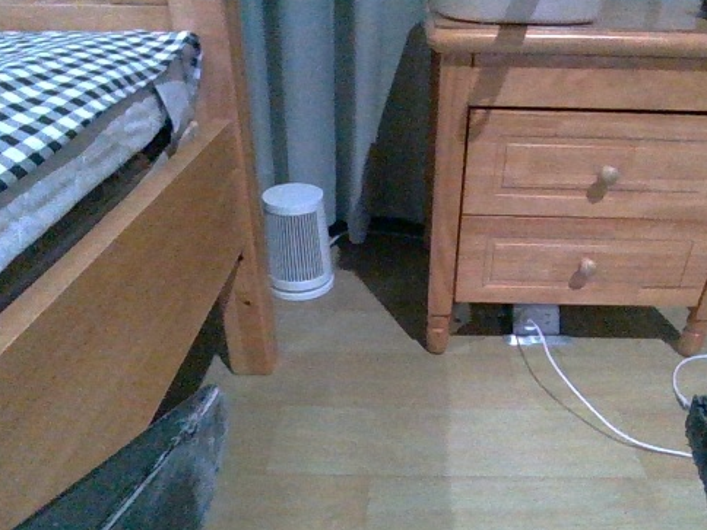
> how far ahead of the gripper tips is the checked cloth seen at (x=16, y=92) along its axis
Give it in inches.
About 13.6 in along the axis.
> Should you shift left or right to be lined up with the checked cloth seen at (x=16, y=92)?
Confirmed: left.
